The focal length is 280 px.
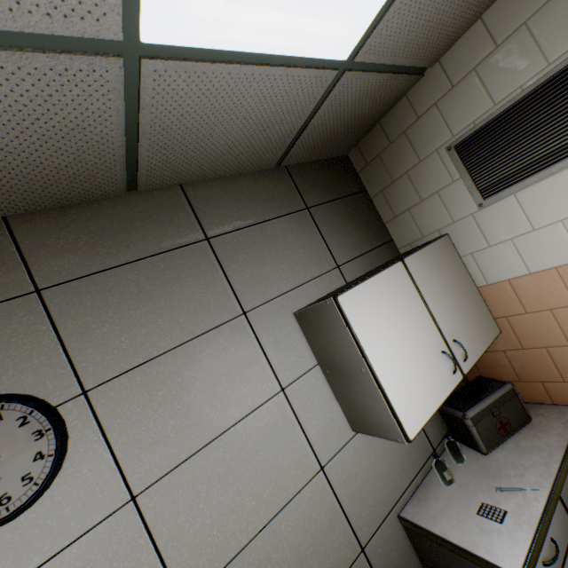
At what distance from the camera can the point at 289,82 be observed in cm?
132

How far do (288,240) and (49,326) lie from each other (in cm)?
136

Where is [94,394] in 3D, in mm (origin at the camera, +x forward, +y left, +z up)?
(1229, 820, -478)

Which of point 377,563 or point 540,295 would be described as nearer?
point 377,563

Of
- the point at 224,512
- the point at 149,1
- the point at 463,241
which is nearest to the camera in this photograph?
the point at 149,1

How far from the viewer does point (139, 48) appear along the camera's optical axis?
2.91 feet

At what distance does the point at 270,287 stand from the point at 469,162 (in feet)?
4.92

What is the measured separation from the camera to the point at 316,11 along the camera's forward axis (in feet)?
3.43

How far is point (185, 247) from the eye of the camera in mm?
1596

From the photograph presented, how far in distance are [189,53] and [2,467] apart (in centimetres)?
160

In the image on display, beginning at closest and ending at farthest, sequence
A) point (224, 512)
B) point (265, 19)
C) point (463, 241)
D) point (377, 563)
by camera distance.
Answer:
point (265, 19), point (224, 512), point (377, 563), point (463, 241)

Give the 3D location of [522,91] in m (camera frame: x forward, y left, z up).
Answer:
(1.52, -1.27, 1.03)

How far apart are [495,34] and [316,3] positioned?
119 centimetres

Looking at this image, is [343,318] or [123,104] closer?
[123,104]

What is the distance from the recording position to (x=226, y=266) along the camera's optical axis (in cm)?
168

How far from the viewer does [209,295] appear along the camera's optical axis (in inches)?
62.3

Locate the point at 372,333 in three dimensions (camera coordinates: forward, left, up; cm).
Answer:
(146, -45, -25)

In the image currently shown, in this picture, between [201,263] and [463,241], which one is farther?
[463,241]

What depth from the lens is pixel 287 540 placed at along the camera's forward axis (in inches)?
55.7

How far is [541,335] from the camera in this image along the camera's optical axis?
6.10ft

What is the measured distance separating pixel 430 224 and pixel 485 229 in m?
0.36

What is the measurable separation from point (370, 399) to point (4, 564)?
5.08ft

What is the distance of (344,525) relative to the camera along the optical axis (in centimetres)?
156
